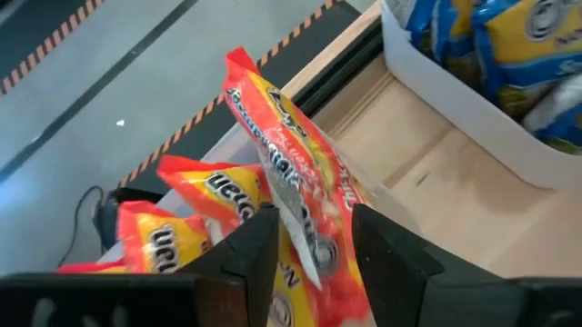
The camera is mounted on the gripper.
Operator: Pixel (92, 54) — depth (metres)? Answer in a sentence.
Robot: The estimated depth of pixel (92, 54) from the camera is 1.565 metres.
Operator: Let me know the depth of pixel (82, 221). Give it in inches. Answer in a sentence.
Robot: The z-distance from the camera to pixel (82, 221) is 52.1 inches.
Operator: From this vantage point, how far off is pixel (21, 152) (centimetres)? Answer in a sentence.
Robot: Seen from the camera, pixel (21, 152) lies at a depth of 150.1 centimetres.
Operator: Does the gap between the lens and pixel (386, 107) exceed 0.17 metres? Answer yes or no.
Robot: yes
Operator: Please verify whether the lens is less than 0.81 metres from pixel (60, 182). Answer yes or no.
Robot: no
